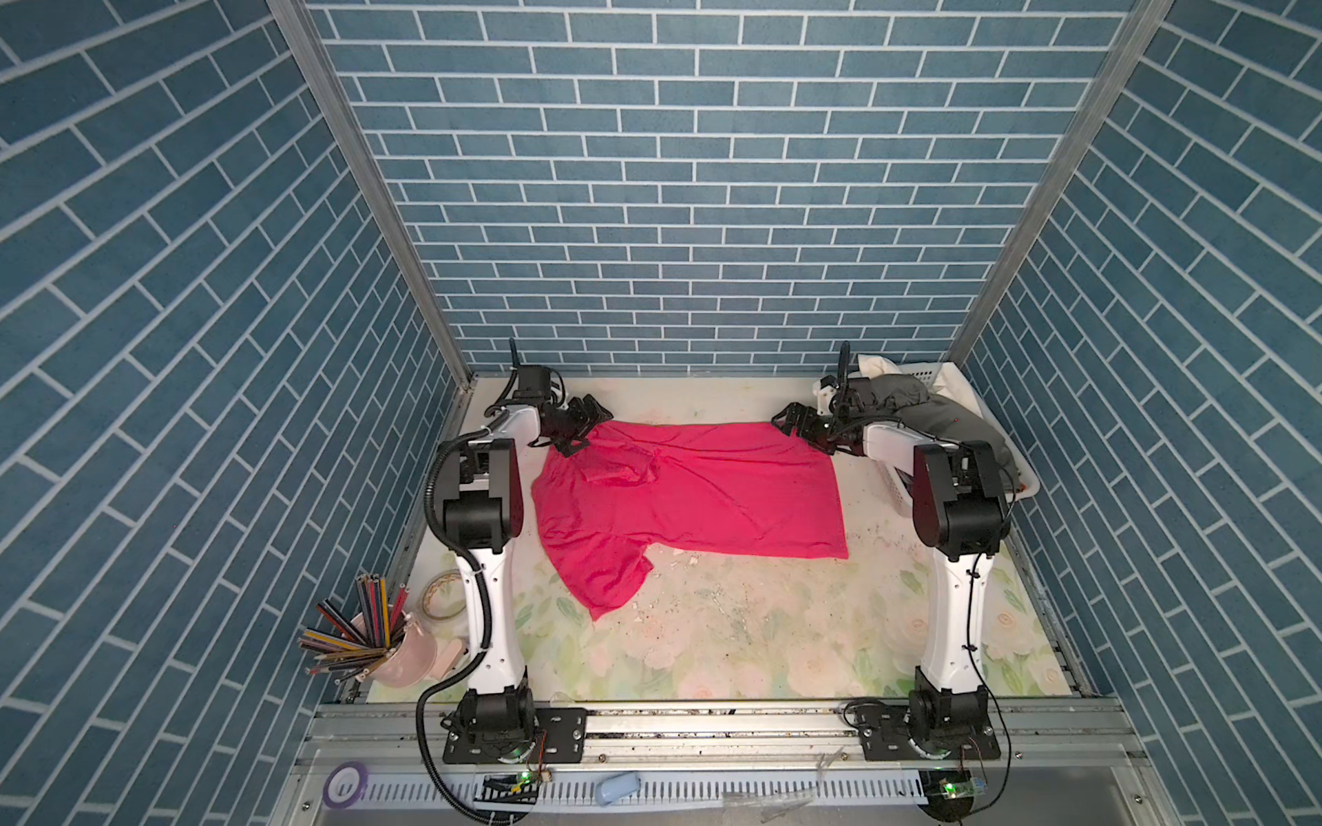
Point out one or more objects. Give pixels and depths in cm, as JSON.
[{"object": "bundle of coloured pencils", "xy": [381, 624], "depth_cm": 76.1}, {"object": "pink pencil cup", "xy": [410, 663], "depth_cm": 79.2}]
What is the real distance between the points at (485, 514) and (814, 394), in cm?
68.5
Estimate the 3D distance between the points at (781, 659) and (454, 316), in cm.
96.4
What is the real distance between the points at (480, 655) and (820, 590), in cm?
56.2
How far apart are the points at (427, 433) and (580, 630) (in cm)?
57.3
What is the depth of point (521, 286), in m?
1.075
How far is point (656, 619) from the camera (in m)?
0.865
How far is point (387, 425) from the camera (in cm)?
96.6
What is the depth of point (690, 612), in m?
0.876
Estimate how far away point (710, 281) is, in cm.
107.9
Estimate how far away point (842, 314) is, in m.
1.141
